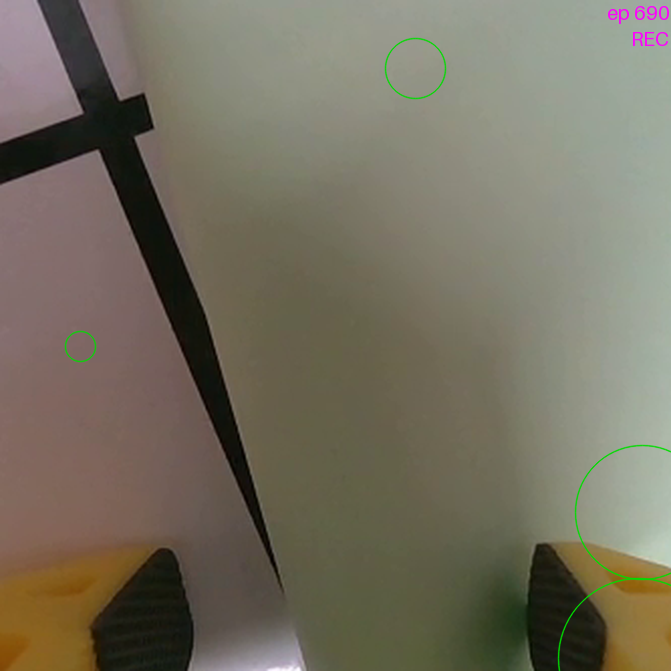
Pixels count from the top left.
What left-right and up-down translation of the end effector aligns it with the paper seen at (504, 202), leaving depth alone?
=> 0.02 metres right, 0.04 metres up
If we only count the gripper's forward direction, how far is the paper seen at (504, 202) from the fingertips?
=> Approx. 0.02 metres
